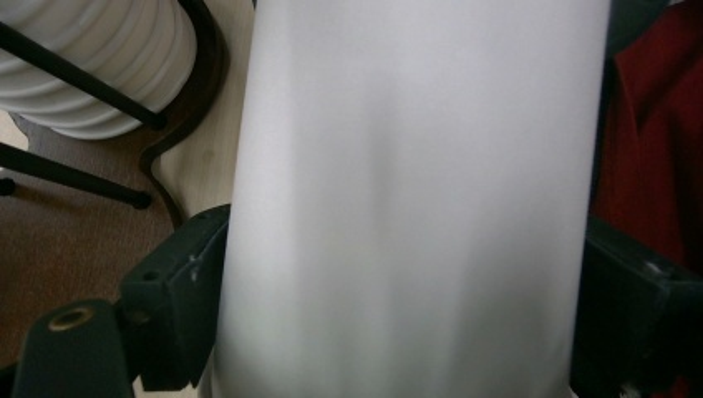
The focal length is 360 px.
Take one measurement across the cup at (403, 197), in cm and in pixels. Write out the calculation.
True size ≈ 6.2 cm
Edges: (235, 181), (585, 215)
Size in the image = √((585 − 235)² + (215 − 181)²) = 352 px
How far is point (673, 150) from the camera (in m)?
0.208
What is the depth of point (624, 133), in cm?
21.8
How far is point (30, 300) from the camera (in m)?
0.155
